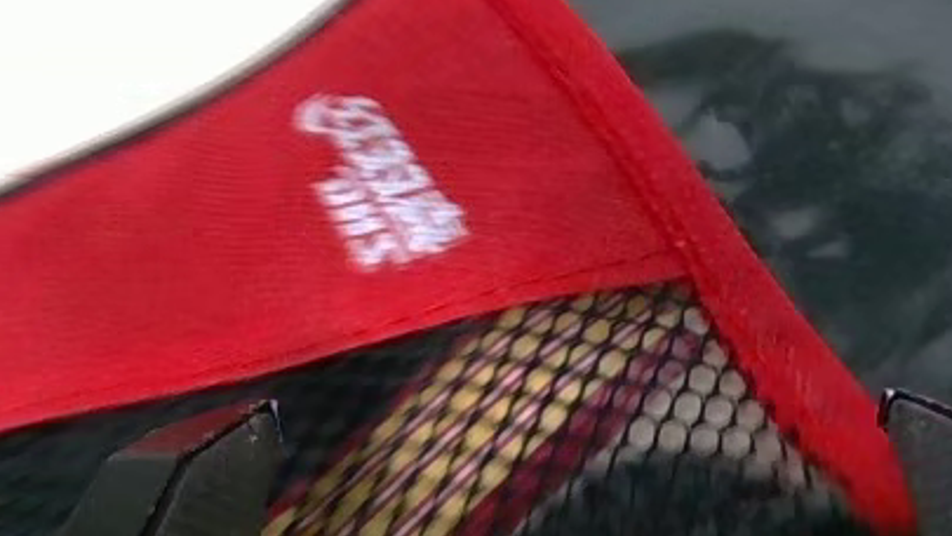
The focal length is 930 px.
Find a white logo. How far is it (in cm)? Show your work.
Position in the image: (391, 217)
Edges: (322, 204), (412, 154)
Apparent span = sqrt((412 - 322)^2 + (204 - 154)^2) = 103 px
True span ≈ 1.5 cm
Distance from the camera = focal length * true span / apparent span = 930 * 1.5 / 103 = 13.5 cm
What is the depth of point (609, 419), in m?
0.119
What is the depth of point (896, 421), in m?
0.099
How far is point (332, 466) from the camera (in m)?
0.120
